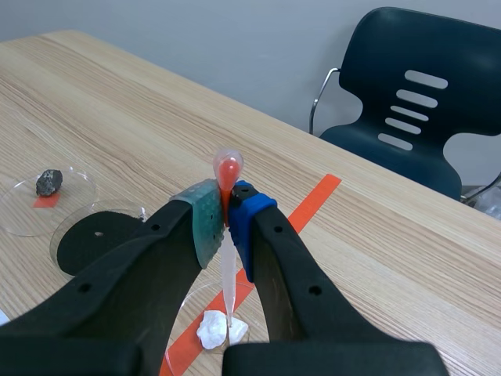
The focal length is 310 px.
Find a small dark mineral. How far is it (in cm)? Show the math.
Location: (49, 182)
Endpoints: (49, 169), (49, 195)
Size in the image = 195 - 169 = 26 px
Physical size ≈ 2.7 cm
Distance from the camera = focal length × physical size / size in the image = 310 × 2.7 / 26 = 32.2 cm
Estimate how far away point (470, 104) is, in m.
0.77
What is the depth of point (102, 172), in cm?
35.1
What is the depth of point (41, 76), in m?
0.50
